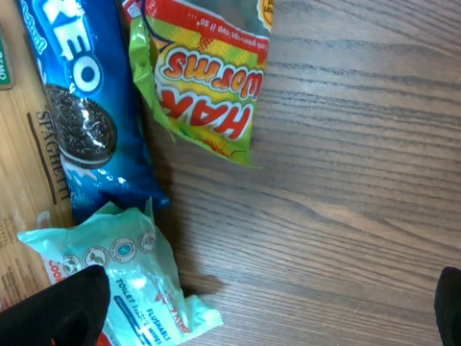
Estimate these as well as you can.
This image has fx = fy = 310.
If y grows downward from the top of the photo, does the Oreo pack have a bigger y than the teal packet at (118,241)?
A) yes
B) no

B) no

Would a sideways shift to the camera's right take the gripper away from or toward the Oreo pack?
A) toward
B) away from

B) away from

Compared with the spot now at the image centre, does the Oreo pack slip out of the picture later or earlier when the camera turns right?
A) earlier
B) later

A) earlier

Judged from the camera's view, is the sentence 'the teal packet at (118,241) is not on the gripper's right' false or true?
A) false
B) true

B) true

